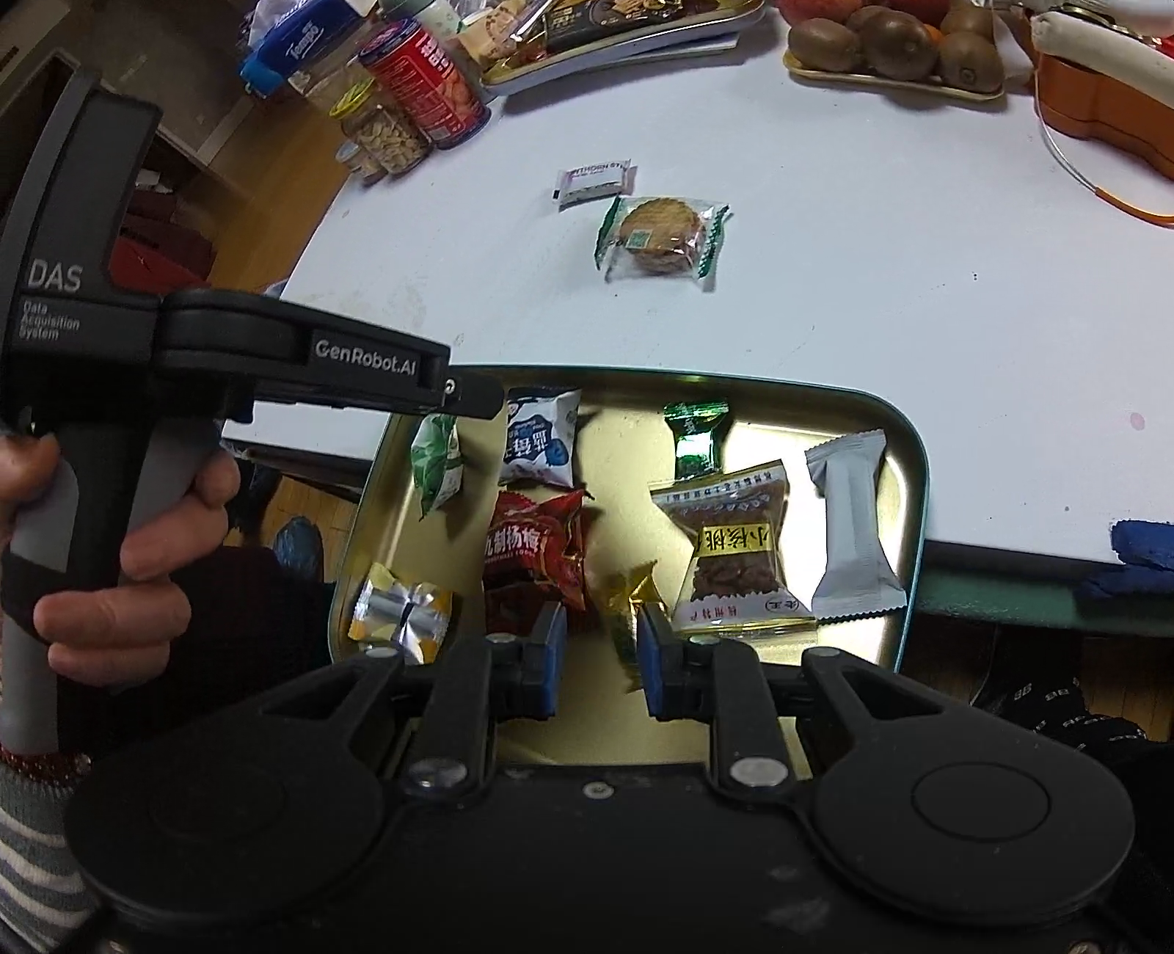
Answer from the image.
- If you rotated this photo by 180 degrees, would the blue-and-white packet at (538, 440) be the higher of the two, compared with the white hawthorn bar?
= yes
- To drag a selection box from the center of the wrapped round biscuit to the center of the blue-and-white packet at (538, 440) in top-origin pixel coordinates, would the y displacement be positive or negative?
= positive
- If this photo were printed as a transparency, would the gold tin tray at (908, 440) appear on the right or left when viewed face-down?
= left
